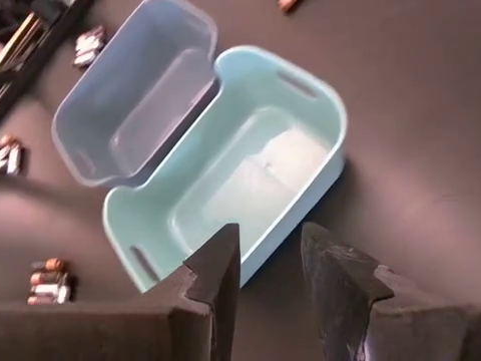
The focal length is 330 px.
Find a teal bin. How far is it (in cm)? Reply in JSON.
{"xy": [250, 168], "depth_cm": 33.4}
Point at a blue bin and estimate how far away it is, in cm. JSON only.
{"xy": [129, 108], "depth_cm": 43.1}
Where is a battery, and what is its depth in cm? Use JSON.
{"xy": [51, 265], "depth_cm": 41.9}
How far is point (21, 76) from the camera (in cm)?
60.4
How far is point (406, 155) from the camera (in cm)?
27.2
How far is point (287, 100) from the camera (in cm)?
30.7
